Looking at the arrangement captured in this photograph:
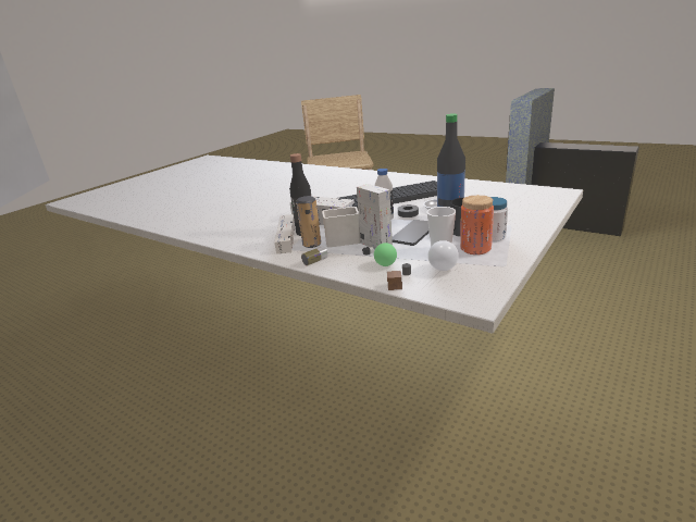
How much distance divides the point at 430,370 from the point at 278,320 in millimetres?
806

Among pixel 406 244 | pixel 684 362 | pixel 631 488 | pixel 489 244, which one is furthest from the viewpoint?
pixel 684 362

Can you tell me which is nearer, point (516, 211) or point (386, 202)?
point (386, 202)

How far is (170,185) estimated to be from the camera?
1.988 m

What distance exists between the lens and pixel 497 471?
1.385m

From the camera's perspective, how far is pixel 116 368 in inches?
79.43

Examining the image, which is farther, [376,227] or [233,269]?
[233,269]

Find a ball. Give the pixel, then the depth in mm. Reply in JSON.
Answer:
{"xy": [385, 255], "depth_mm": 1081}

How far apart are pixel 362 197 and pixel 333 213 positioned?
12.9 cm

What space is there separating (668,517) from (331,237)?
3.827 feet

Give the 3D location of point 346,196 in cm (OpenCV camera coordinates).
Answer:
(-0.6, -22.4, 158.0)

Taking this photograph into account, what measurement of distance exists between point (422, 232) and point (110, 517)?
4.094 ft

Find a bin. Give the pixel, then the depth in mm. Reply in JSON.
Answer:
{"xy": [342, 226], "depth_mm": 1224}

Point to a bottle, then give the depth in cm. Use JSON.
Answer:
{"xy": [450, 165], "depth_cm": 122.9}

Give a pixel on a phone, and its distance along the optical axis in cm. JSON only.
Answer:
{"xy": [412, 233], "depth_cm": 126.2}

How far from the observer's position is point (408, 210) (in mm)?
1396

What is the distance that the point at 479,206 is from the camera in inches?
42.05

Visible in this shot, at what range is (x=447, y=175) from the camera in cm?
124.4

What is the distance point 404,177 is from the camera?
1.778 meters

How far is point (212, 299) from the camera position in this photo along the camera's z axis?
2496 mm

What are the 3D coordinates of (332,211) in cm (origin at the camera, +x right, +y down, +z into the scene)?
(-4.4, -13.7, 126.6)
